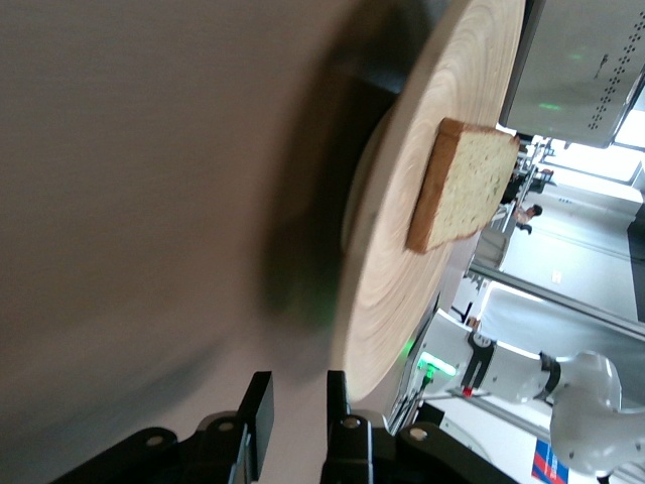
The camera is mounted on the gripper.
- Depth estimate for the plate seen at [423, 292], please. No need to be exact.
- About 16 inches from the camera.
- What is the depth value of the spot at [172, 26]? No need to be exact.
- The depth is 4 inches.
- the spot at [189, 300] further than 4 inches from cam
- Yes.
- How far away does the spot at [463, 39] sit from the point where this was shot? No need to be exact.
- Close to 8 inches.
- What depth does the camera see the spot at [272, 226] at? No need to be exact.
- That's 7 inches.
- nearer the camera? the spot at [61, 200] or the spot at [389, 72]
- Going with the spot at [61, 200].
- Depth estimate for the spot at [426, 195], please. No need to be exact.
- Maybe 10 inches.
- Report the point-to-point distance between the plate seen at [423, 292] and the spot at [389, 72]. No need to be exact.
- Somewhere around 9 inches.
